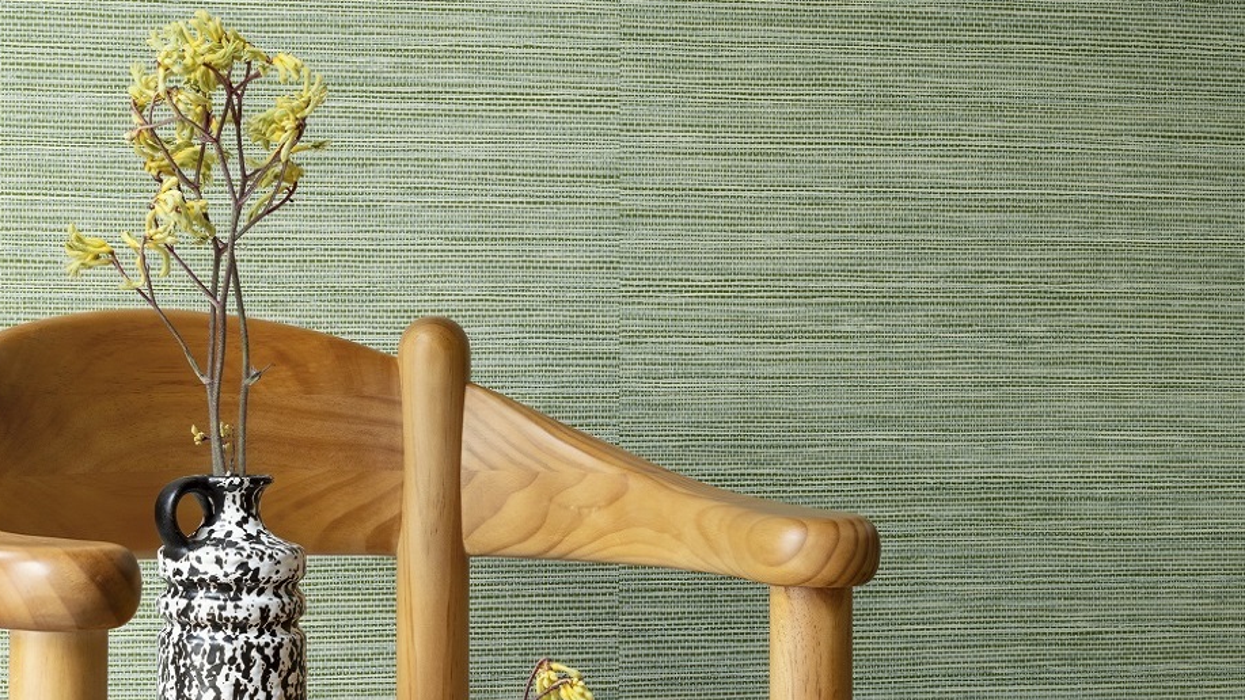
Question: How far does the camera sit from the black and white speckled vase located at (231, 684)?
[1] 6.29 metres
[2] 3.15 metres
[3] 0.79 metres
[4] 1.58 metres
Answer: 4

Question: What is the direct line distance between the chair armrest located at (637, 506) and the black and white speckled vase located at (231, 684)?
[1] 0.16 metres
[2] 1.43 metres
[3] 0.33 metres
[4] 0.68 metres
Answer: 3

